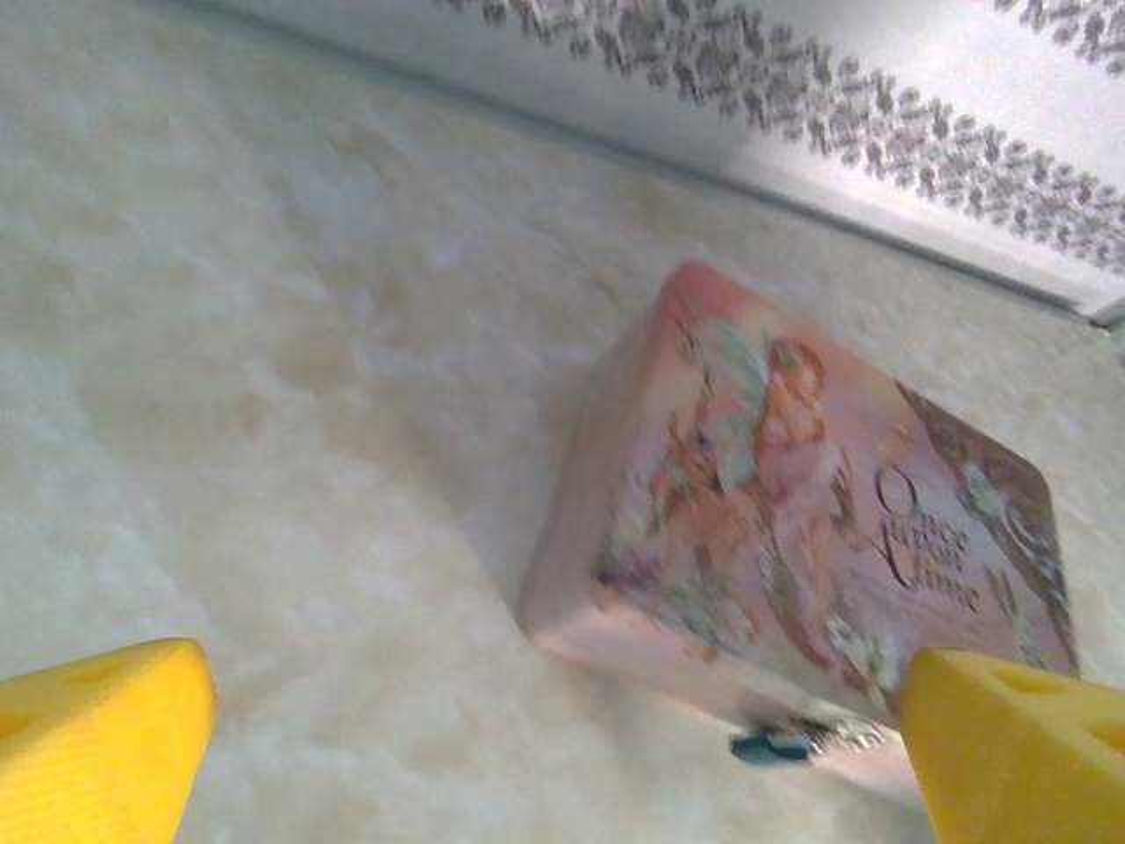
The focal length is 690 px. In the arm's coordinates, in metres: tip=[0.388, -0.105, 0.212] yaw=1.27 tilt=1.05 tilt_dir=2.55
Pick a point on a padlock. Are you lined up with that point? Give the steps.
Padlock: at (800, 741)
Spot straight below the gripper: (305, 767)
Offset right in the image ≈ 0.184 m
Offset up in the image ≈ 0.013 m
Image right, in the arm's axes = (cos(yaw), sin(yaw)) = (cos(1.27), sin(1.27)) = (0.296, 0.955)
Image up, in the arm's axes = (-sin(yaw), cos(yaw)) = (-0.955, 0.296)
Move = offset right · image right + offset up · image up = 0.184 · (0.296, 0.955) + 0.013 · (-0.955, 0.296) = (0.042, 0.180) m
New position = tip + move = (0.388, -0.105) + (0.042, 0.180) = (0.430, 0.075) m
Distance to move = √(0.042² + 0.180²) = 0.185 m
Lined up (within 0.02 m)? 0.185 ≥ 0.02, so no
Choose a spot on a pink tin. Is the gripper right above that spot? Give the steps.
Pink tin: at (791, 510)
Spot straight below the gripper: (305, 767)
Offset right in the image ≈ 0.162 m
Offset up in the image ≈ 0.097 m
Image right, in the arm's axes = (cos(yaw), sin(yaw)) = (cos(1.27), sin(1.27)) = (0.296, 0.955)
Image up, in the arm's axes = (-sin(yaw), cos(yaw)) = (-0.955, 0.296)
Move = offset right · image right + offset up · image up = 0.162 · (0.296, 0.955) + 0.097 · (-0.955, 0.296) = (-0.045, 0.183) m
New position = tip + move = (0.388, -0.105) + (-0.045, 0.183) = (0.343, 0.078) m
Distance to move = √((-0.045)² + 0.183²) = 0.188 m
Lined up (within 0.02 m)? 0.188 ≥ 0.02, so no
